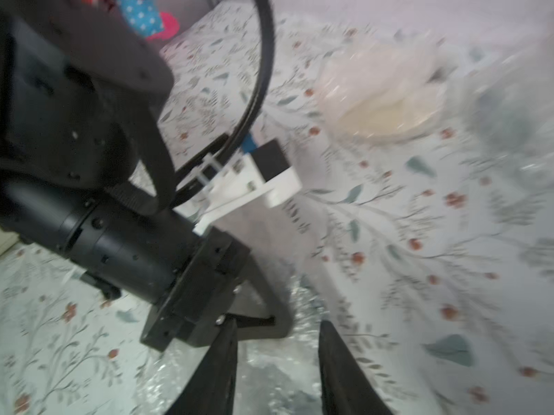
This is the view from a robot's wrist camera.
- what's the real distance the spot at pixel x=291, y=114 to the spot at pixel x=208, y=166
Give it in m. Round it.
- 0.20 m
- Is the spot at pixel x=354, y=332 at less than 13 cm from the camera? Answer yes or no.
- no
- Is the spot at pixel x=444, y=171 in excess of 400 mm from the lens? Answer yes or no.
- no
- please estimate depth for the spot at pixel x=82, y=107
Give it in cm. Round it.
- 9 cm
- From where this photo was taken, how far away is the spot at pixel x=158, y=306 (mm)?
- 136 mm
